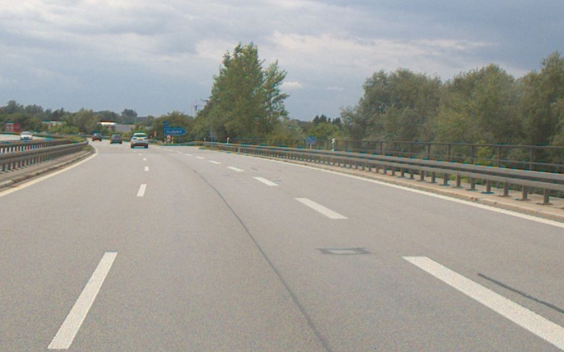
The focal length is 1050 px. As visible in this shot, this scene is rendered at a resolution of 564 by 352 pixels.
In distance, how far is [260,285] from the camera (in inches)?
424

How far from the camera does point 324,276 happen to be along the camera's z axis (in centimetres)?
1160

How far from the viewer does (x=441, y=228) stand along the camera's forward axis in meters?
17.1

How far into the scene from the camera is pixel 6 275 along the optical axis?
11.2 m

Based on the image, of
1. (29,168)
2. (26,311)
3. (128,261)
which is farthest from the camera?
(29,168)

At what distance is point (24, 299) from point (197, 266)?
294 cm

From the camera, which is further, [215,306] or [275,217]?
[275,217]

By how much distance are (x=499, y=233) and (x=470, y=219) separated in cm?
246

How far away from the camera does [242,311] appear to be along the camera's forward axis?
9199mm

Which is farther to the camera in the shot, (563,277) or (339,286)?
(563,277)

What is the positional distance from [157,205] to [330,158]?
27.8 meters

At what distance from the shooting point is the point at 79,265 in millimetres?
12111

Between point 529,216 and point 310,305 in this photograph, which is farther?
point 529,216

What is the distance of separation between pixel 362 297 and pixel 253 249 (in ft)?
14.0

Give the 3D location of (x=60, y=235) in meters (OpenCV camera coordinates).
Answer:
(-3.35, 0.87, 15.78)

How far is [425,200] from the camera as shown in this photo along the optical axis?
23.9 m

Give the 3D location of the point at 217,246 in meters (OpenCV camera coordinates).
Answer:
(-0.87, 0.92, 14.29)

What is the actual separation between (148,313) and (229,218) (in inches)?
399

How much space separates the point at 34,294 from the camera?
32.8 feet

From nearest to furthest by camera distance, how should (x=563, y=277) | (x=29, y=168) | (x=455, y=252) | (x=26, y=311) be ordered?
(x=26, y=311)
(x=563, y=277)
(x=455, y=252)
(x=29, y=168)

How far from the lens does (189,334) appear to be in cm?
815

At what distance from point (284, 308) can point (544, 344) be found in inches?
94.5

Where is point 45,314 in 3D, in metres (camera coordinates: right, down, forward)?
(-2.00, 1.12, 8.84)
